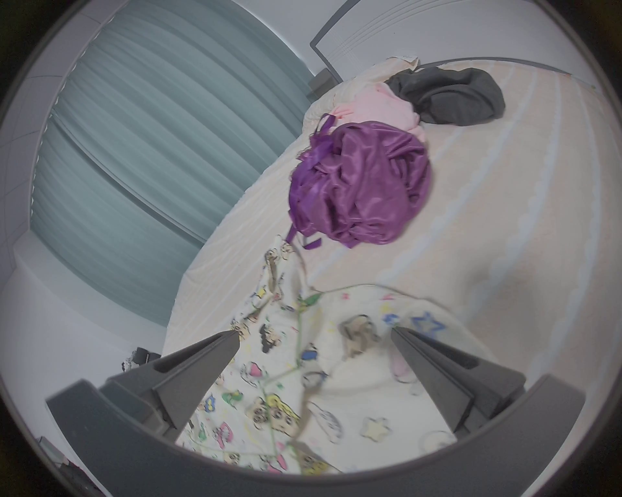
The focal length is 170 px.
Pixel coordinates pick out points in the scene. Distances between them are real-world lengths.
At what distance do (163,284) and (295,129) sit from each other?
2.062 metres

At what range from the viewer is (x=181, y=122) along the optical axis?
0.865 meters

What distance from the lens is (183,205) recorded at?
3.910ft

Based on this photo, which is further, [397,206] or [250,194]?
[250,194]

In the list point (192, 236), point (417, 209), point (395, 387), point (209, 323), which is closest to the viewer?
point (395, 387)

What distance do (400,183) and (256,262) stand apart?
0.326 m

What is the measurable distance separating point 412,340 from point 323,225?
0.543ft

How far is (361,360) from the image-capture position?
135mm

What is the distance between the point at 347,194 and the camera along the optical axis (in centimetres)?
18.5

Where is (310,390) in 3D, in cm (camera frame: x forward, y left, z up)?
(14.1, 0.0, -14.5)

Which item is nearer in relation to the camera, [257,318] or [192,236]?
[257,318]

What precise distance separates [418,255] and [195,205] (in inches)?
61.93

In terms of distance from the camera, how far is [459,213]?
140 millimetres

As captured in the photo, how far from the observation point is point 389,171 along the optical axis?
17.0cm

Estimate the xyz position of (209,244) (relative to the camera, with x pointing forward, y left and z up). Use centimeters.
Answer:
(98.5, 65.3, 3.2)

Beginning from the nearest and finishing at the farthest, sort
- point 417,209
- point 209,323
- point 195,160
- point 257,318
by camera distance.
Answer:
point 417,209 < point 257,318 < point 209,323 < point 195,160

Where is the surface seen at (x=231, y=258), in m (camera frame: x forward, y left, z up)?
(0.523, 0.261, -0.031)

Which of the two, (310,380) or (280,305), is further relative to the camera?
(280,305)

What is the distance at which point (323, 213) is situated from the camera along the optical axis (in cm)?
20.8

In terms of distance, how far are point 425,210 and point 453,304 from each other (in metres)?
0.112

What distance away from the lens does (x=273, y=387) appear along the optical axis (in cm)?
14.6

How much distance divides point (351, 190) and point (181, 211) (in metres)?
1.563

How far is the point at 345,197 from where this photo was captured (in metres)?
0.188
